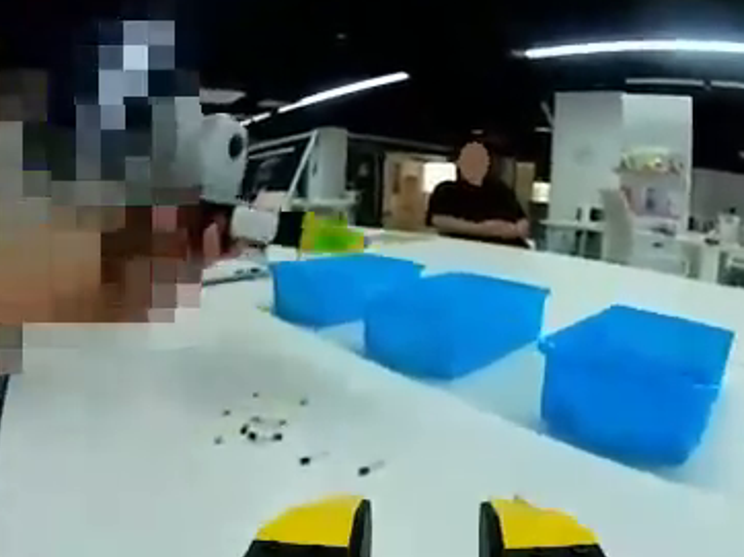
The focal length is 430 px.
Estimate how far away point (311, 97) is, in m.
4.556
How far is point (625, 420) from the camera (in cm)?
23.4
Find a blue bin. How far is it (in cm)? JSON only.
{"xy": [442, 325], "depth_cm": 33.3}
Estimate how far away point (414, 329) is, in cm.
35.2
